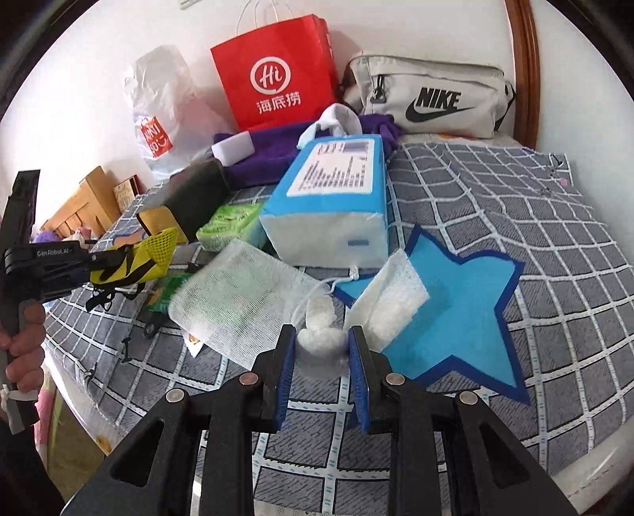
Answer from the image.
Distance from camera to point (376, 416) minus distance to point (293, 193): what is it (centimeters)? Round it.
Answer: -12 centimetres
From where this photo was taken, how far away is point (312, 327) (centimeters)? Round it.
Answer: 12 centimetres
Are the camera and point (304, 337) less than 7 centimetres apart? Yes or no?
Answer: no
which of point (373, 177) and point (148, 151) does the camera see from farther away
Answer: point (148, 151)
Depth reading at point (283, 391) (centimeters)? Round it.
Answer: 8 centimetres
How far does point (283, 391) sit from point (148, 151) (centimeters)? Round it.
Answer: 65 centimetres
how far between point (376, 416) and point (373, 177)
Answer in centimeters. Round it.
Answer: 16 centimetres
